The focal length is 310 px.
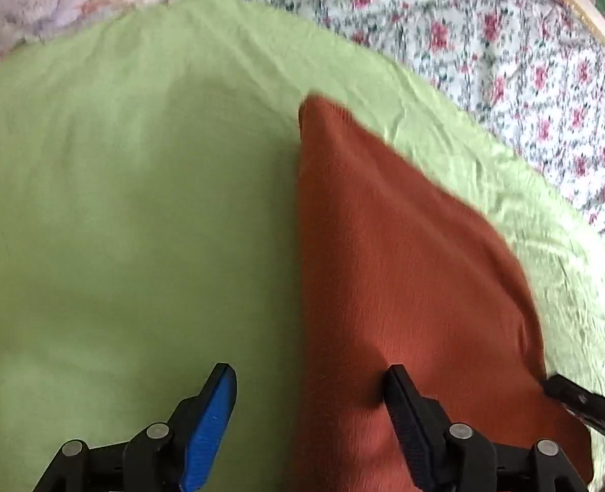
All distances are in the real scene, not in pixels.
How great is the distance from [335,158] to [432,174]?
0.223m

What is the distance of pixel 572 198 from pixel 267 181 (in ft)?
2.394

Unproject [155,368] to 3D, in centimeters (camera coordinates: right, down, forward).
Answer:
(-6.5, 5.1, 11.8)

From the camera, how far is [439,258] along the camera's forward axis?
0.636 feet

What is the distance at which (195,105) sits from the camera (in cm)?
24.7

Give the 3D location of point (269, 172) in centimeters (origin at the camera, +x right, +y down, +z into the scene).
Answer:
(-2.5, -5.5, 23.0)

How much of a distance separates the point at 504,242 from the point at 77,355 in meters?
0.345

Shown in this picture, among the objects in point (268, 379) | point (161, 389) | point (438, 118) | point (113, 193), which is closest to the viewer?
point (161, 389)

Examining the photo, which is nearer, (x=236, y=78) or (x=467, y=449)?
(x=467, y=449)

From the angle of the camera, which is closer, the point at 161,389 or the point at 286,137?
the point at 161,389

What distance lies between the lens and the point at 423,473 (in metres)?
0.062

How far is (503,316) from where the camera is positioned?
0.204 metres

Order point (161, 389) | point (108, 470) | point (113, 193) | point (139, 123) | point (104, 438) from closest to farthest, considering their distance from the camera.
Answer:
point (108, 470), point (104, 438), point (161, 389), point (113, 193), point (139, 123)

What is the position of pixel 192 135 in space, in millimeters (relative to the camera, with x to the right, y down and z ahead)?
(-85, -88, 223)

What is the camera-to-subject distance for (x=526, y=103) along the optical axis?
44.3 cm

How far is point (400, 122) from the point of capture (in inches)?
14.92

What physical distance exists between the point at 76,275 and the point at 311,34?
1.483ft

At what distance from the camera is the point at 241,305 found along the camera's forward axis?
0.511 feet

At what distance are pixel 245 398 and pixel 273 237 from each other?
98 millimetres

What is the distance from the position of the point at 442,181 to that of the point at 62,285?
392 millimetres

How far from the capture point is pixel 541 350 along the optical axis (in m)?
0.205

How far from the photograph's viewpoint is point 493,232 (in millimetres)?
268
